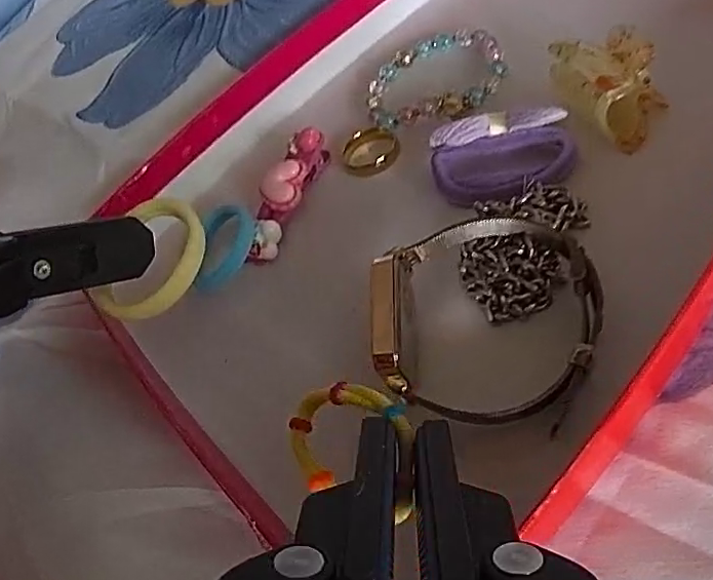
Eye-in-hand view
pixel (668,337) depth ... 12 cm
estimated depth of pixel (132,414) ... 19 cm
pixel (266,376) range from camera ... 19 cm
pixel (665,196) camera depth ... 17 cm
depth of pixel (196,357) ... 21 cm
pixel (133,10) depth (from camera) ... 40 cm
3D dist pixel (196,357) to pixel (133,10) ... 31 cm
